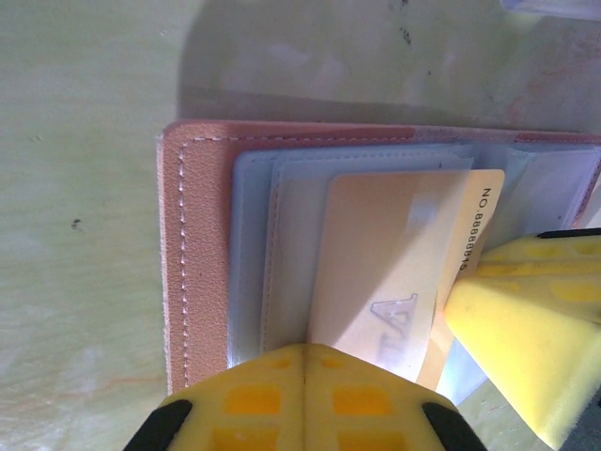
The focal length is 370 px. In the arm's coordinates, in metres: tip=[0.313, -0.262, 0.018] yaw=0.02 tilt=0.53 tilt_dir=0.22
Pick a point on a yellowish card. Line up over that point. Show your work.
Yellowish card: pixel (385, 272)
Spot straight below the gripper: (304, 340)
Gap right in the image ≈ 0.020 m
Gap up in the image ≈ 0.017 m
Image right, in the arm's axes = (cos(yaw), sin(yaw)) = (cos(0.02), sin(0.02)) = (1.000, 0.020)
Image up, in the arm's axes = (-sin(yaw), cos(yaw)) = (-0.020, 1.000)
Move = gap right × image right + gap up × image up = 0.020 × (1.000, 0.020) + 0.017 × (-0.020, 1.000) = (0.020, 0.017) m
New position = tip + move = (0.313, -0.262) + (0.020, 0.017) = (0.333, -0.245) m
Length of the move = √(0.020² + 0.017²) = 0.026 m
Lined up before the move (within 0.02 m)? 0.026 ≥ 0.02, so no
